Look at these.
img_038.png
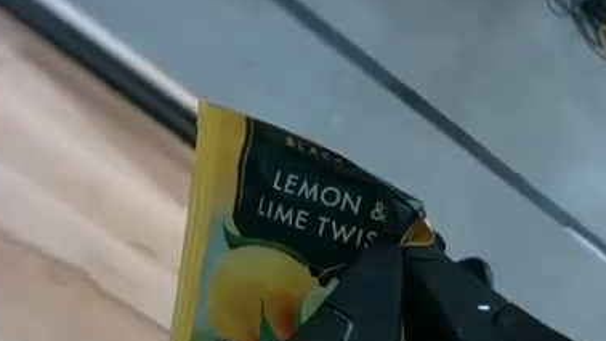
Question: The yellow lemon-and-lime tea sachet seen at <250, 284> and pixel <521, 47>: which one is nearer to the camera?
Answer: yellow lemon-and-lime tea sachet seen at <250, 284>

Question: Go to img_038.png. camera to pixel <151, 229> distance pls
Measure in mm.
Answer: 406

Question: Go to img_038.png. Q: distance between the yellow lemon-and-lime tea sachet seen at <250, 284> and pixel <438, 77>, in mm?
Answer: 2005

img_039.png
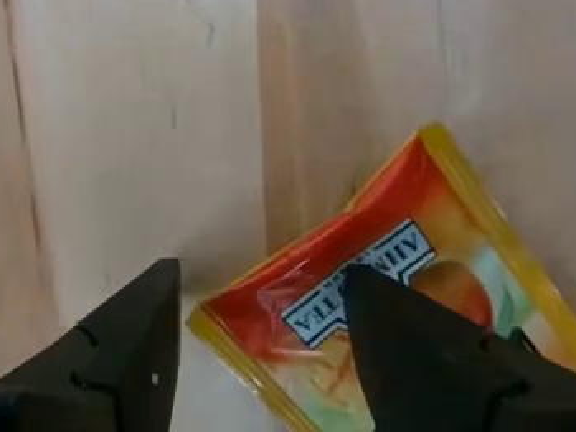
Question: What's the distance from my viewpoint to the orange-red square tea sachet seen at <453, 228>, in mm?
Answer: 115

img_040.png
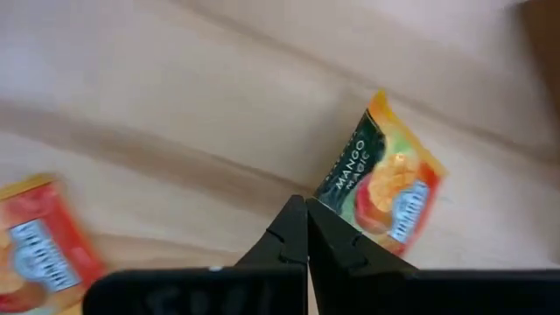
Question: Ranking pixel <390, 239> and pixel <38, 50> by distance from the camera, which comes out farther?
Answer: pixel <390, 239>

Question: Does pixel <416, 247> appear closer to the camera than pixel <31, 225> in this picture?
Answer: no

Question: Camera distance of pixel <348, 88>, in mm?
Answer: 133

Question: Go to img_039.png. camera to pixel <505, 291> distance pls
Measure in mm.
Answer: 121

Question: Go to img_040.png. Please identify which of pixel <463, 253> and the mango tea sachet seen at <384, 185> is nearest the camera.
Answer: mango tea sachet seen at <384, 185>

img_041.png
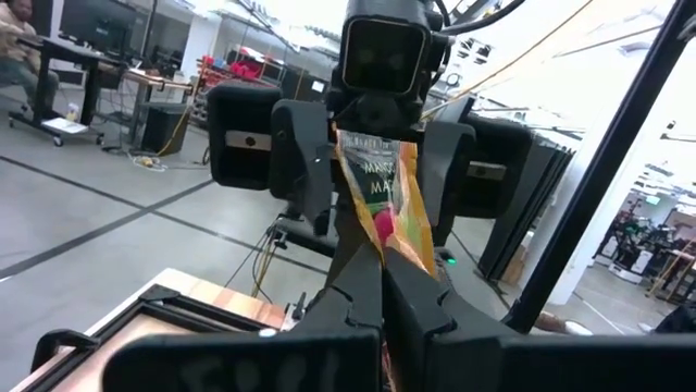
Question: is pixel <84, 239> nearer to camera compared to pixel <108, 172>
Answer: yes

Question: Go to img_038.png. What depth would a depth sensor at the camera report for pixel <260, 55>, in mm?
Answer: 1674

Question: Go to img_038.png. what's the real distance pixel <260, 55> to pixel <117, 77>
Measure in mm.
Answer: 1272

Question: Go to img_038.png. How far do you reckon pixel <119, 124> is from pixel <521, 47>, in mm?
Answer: 2309

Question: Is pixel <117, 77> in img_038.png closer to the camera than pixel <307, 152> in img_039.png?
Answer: no

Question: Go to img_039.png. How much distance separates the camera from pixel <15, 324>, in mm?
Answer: 106

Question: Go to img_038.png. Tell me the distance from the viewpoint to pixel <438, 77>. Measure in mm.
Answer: 2001

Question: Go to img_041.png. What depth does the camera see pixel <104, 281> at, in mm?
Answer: 1957

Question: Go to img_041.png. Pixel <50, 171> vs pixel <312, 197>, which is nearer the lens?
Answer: pixel <312, 197>

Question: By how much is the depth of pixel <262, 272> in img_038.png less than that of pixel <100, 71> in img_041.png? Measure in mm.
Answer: 3499

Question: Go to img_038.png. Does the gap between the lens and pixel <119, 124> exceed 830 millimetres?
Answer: no

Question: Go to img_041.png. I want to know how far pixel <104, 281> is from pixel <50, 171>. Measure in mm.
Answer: 1620

